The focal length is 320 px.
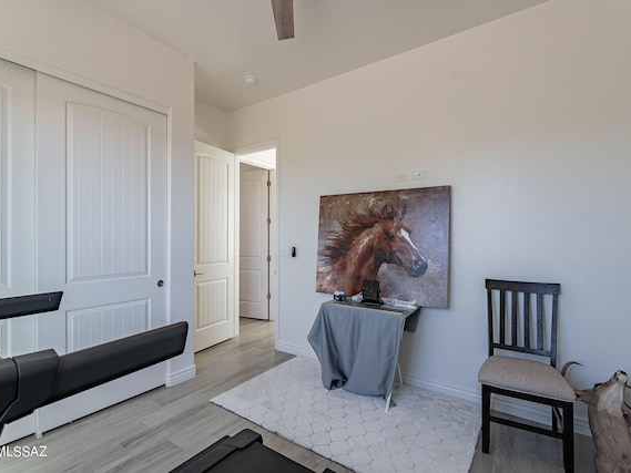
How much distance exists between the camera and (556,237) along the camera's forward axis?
2277mm

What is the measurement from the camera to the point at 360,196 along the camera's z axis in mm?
3060

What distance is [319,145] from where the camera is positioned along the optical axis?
3367 millimetres

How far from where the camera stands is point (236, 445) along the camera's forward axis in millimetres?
1345

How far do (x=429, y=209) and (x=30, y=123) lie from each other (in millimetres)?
2936

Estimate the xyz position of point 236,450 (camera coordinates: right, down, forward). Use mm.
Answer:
(-334, 904, 1321)

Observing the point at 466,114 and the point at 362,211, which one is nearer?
the point at 466,114

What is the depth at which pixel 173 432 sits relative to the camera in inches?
81.7

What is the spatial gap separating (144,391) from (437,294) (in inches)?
101

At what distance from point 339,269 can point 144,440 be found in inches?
80.2

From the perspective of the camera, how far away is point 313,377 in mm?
2934

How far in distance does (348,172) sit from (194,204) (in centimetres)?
163

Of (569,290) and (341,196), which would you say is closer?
(569,290)

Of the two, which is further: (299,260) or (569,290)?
(299,260)

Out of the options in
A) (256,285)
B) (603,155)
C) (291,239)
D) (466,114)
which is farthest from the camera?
(256,285)

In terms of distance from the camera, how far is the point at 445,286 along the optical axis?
8.53ft

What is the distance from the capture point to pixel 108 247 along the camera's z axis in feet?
7.75

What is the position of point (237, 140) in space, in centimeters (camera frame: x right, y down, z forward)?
(-100, -124, 403)

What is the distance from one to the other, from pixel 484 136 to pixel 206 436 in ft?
9.68

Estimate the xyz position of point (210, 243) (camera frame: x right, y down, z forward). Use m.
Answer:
(-1.25, 0.08, 3.69)

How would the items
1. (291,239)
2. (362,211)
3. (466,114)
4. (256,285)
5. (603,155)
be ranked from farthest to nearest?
1. (256,285)
2. (291,239)
3. (362,211)
4. (466,114)
5. (603,155)

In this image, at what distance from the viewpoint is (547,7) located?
2.28 m

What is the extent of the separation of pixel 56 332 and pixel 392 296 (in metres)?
2.56
